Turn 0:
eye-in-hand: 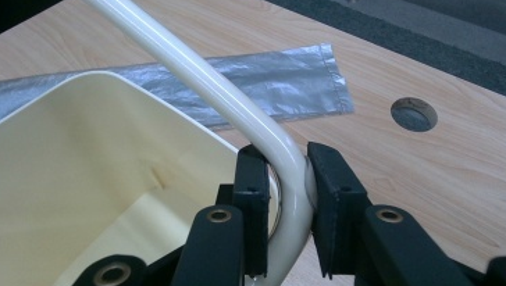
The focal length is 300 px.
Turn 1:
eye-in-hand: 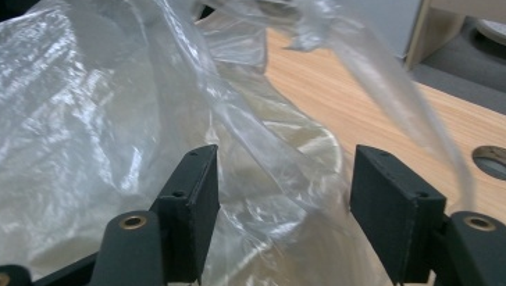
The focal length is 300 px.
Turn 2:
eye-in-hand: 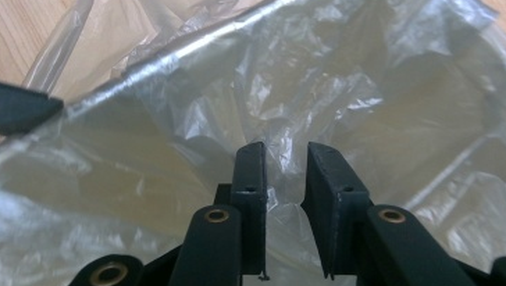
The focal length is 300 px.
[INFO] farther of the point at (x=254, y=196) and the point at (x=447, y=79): point at (x=447, y=79)
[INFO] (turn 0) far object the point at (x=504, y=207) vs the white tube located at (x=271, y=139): point at (x=504, y=207)
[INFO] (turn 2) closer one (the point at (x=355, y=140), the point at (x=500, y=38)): point at (x=355, y=140)
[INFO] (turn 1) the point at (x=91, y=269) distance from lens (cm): 6.5
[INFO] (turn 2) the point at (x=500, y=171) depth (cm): 22.6
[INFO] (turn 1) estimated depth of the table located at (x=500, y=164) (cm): 29.6
